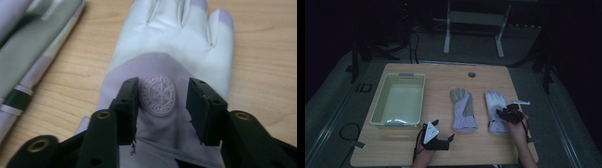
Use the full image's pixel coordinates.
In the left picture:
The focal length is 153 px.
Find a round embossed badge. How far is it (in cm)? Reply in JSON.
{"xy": [159, 94], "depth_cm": 10.3}
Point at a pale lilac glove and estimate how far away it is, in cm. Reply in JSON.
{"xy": [175, 42], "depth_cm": 13.7}
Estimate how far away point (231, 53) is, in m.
0.134
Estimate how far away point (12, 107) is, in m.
0.139
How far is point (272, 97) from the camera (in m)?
0.135
